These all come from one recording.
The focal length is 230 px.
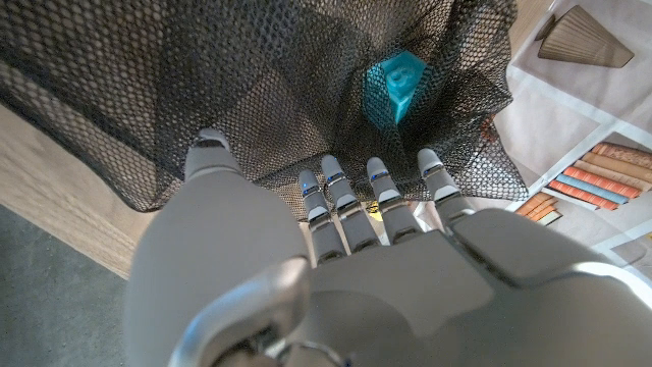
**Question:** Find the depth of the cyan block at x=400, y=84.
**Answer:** 21.7 centimetres

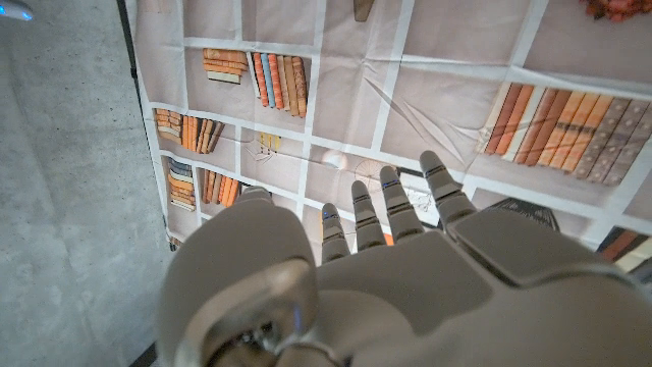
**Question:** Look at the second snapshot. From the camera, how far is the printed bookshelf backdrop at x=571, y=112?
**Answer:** 32.6 centimetres

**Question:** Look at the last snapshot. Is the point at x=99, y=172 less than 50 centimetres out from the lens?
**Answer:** no

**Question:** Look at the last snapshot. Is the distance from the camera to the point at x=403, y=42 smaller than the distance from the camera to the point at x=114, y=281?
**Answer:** yes

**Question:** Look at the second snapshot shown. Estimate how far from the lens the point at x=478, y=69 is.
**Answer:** 35.2 centimetres

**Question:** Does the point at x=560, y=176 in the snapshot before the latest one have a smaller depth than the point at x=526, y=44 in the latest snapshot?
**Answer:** no

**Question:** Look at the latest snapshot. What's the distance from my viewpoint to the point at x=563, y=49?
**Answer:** 31.2 centimetres

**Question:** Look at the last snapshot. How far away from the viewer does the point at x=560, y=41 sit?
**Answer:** 31.1 centimetres

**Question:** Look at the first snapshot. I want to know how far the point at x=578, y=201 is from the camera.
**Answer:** 48.9 centimetres

